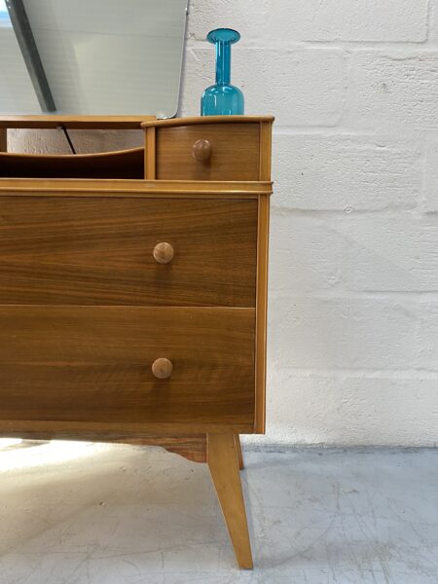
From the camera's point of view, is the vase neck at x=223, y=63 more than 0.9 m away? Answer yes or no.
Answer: Yes.
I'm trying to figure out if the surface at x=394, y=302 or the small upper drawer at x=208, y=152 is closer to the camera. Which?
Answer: The small upper drawer at x=208, y=152.
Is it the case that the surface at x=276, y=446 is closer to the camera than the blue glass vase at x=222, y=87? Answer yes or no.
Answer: No.
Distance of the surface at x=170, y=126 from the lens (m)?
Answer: ~1.404 m.
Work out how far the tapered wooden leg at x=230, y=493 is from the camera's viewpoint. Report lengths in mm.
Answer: ~1429 mm.
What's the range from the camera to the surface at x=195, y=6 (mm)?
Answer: ~1880 mm.
